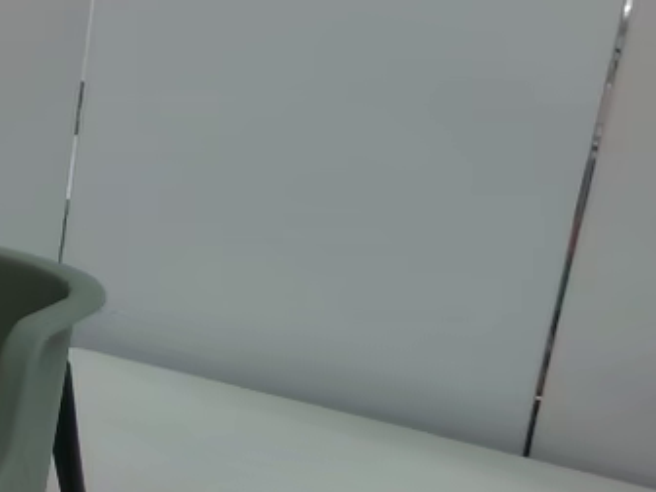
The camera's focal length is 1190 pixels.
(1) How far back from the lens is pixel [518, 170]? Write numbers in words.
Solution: eighty-four centimetres
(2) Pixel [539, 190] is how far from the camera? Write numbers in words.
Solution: eighty-four centimetres
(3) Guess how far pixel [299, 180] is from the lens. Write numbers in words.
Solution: eighty-eight centimetres
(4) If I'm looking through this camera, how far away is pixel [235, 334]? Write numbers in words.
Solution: ninety centimetres
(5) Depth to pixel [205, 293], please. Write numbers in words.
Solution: ninety-one centimetres
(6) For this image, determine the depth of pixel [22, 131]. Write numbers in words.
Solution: eighty-nine centimetres
